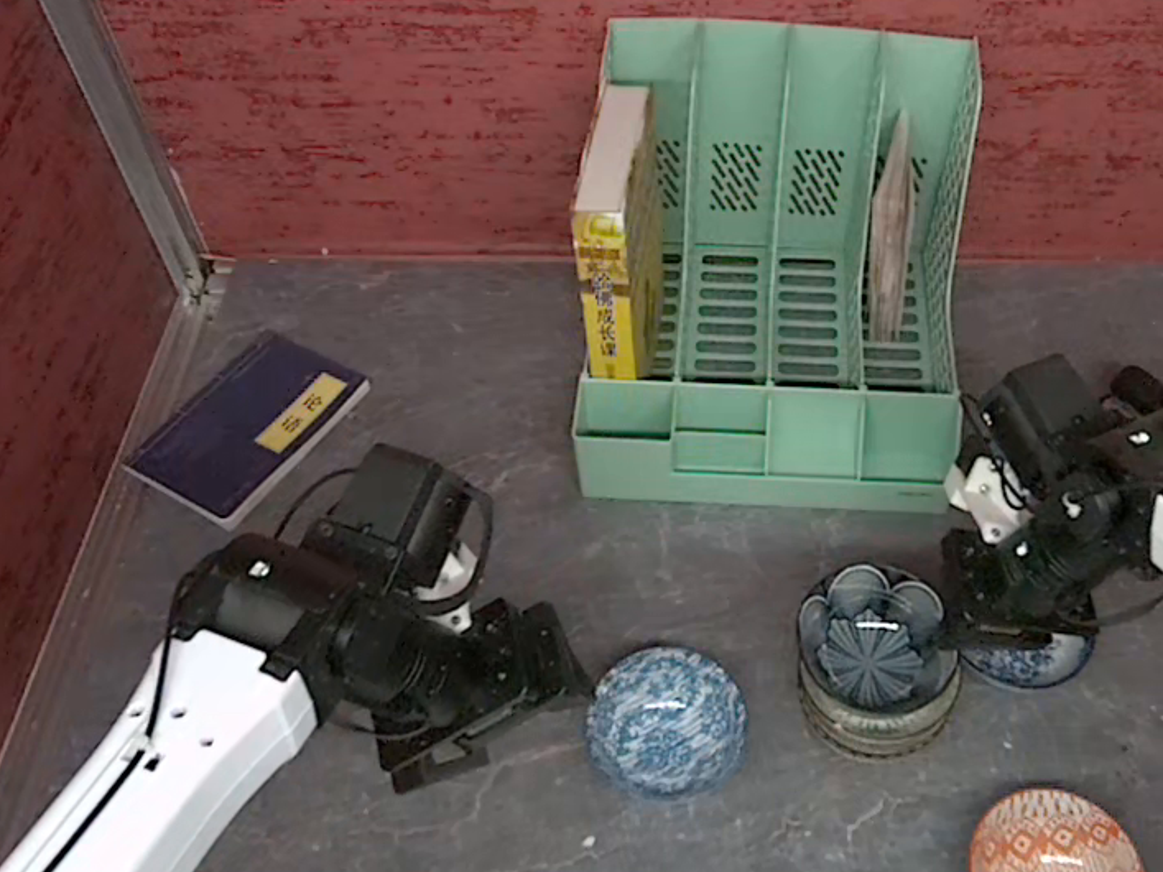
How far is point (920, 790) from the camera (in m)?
0.893
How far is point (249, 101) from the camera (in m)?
1.117
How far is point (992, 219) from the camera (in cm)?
123.5
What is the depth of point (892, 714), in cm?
81.6
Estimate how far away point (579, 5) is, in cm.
104.2
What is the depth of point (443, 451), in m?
1.088
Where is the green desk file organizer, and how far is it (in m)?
(811, 181), 1.182 m
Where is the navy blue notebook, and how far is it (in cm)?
(237, 430), 109.2 cm
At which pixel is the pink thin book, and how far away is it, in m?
(892, 198), 1.027 m
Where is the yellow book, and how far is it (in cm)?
(616, 201), 90.8 cm
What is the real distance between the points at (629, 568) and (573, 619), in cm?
6.7
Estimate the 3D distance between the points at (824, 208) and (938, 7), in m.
0.240
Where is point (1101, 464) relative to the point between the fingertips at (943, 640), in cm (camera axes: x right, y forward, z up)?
3.9, -22.0, 14.1
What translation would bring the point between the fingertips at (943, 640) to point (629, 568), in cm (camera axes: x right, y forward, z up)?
-23.3, 16.8, 2.4
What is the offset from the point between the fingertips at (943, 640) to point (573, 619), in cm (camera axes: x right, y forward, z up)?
-27.7, 13.2, -1.2
